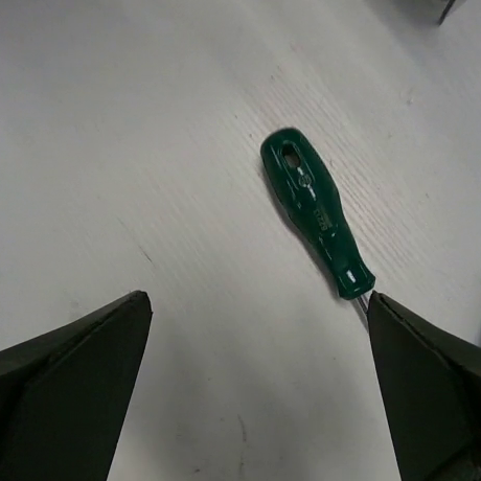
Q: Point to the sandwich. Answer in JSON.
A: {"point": null}
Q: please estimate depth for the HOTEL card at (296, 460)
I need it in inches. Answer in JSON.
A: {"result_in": null}
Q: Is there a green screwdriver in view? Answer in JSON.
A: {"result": true}
